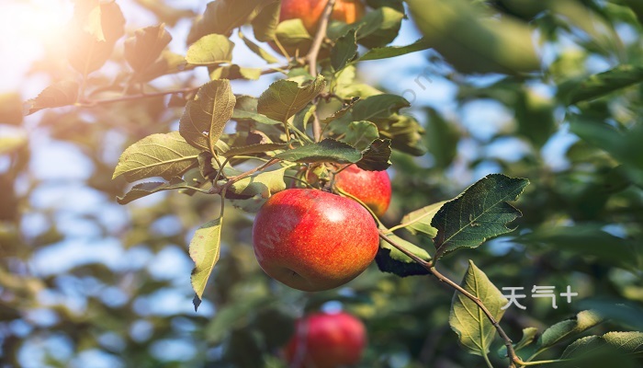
The range from the camera to the green leaf at 478,213 is 583 millimetres.
The maximum extent of the green leaf at 478,213 is roughly 65 millimetres.
The span of the ripe apple at 313,238 from edge to edge is 74 millimetres.
As for the thin twig at 163,93 and the ripe apple at 313,238, the farther away is the thin twig.
